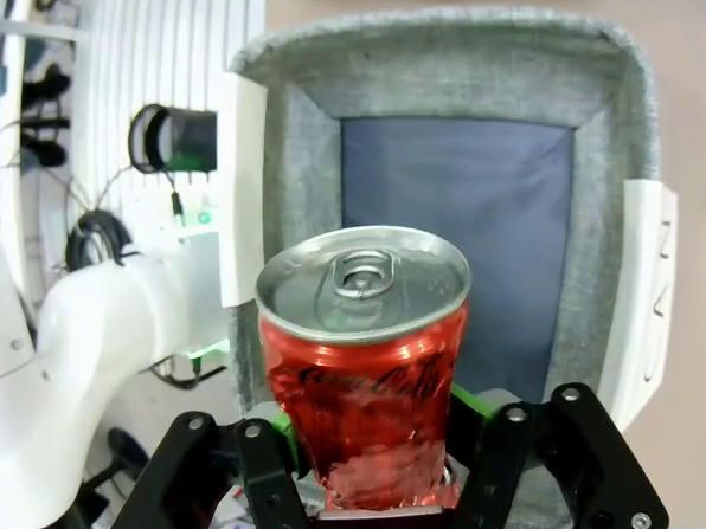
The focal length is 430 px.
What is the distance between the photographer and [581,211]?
24.8 cm

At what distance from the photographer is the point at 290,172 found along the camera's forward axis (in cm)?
29.1

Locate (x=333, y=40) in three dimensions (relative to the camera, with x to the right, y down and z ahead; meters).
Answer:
(-0.011, -0.122, 0.213)

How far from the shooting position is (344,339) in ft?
0.31

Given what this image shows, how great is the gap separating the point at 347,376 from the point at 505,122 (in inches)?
8.83

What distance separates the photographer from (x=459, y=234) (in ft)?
0.94

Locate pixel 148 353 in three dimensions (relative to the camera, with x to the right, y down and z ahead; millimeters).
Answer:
(-186, 80, 356)

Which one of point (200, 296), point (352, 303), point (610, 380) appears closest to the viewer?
point (352, 303)

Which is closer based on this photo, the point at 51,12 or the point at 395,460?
the point at 395,460

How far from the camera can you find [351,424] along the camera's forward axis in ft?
0.34

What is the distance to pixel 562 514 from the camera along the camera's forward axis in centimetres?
20.8

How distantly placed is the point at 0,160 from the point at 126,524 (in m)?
0.75

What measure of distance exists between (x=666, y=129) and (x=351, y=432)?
0.28 metres

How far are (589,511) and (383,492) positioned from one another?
0.06 m

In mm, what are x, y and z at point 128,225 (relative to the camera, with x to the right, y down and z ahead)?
(-335, -59, 583)

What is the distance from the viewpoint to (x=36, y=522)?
24.6cm

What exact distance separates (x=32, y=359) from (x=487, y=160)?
1.130 feet

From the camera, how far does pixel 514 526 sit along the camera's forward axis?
0.22 m

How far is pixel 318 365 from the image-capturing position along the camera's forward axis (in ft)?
0.32

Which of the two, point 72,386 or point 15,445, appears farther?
point 72,386

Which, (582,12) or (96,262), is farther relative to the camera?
(96,262)

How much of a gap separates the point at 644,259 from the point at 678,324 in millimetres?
137

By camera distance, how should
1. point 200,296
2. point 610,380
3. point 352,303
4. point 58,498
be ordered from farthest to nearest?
point 200,296 > point 58,498 > point 610,380 > point 352,303
